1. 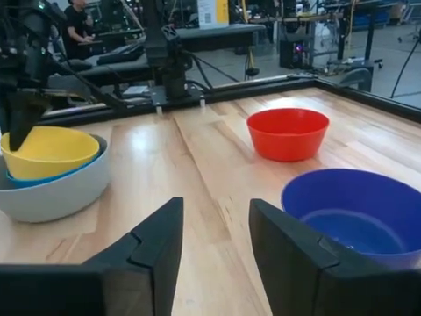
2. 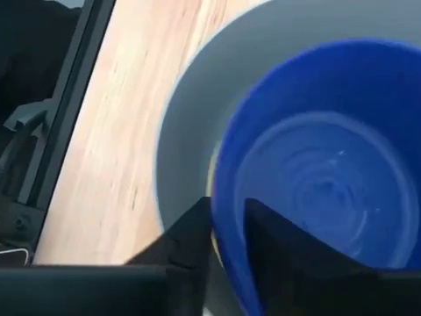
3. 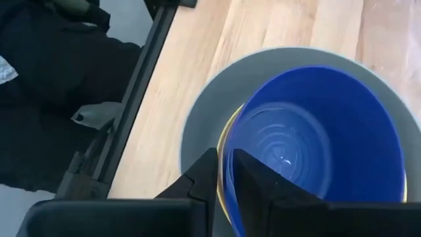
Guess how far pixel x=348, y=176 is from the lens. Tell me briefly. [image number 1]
I'd estimate 307 mm.
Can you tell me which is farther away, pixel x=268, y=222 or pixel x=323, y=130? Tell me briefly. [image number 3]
Farther: pixel x=323, y=130
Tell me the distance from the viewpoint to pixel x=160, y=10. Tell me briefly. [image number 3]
260 mm, roughly.
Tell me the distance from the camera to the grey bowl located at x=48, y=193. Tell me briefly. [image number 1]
Looks like 303 mm.
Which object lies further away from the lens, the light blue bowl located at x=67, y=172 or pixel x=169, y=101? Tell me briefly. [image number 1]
That's pixel x=169, y=101.
